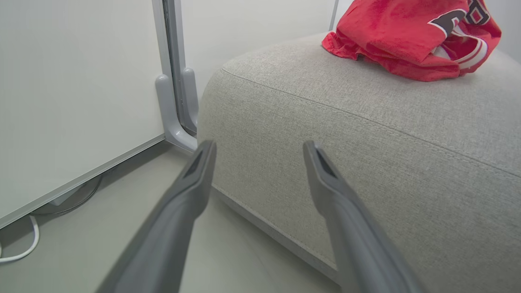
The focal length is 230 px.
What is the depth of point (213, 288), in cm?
39.3
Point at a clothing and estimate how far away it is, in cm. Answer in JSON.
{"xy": [419, 27], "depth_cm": 26.7}
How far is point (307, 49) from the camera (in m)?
0.388
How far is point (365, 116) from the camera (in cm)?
25.0
